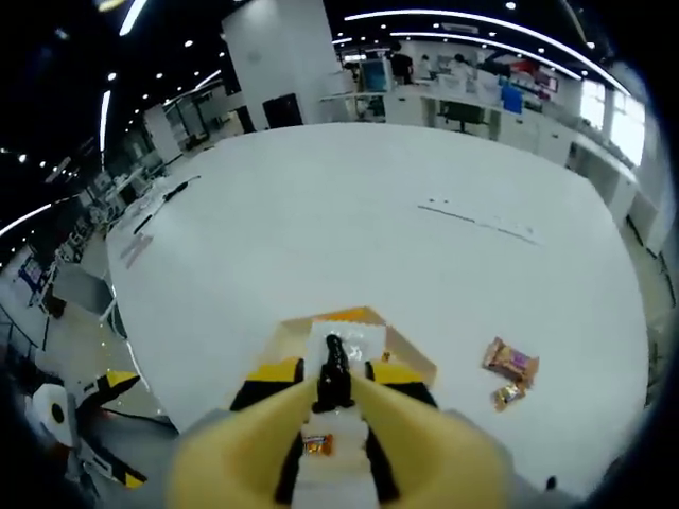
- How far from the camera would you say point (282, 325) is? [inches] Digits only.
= 10
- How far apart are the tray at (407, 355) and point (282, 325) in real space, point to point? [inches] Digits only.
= 6
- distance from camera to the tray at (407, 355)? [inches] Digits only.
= 9
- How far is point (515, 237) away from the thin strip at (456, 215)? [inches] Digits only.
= 5
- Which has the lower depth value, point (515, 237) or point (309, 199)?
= point (515, 237)
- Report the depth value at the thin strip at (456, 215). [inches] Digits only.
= 15
